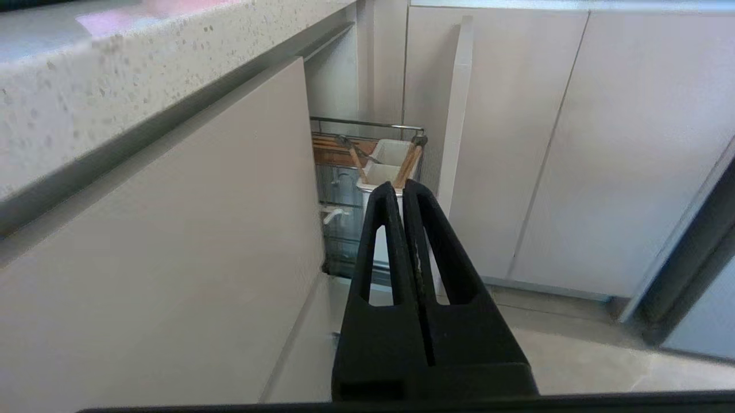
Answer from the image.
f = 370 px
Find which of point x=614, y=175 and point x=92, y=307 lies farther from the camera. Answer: point x=614, y=175
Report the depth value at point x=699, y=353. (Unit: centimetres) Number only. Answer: 95.4
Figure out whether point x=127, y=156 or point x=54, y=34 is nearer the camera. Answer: point x=54, y=34
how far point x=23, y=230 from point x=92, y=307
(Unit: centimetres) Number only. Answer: 5.3
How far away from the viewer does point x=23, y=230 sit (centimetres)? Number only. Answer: 16.4
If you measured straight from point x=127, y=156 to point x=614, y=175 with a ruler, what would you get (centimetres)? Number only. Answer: 89.2
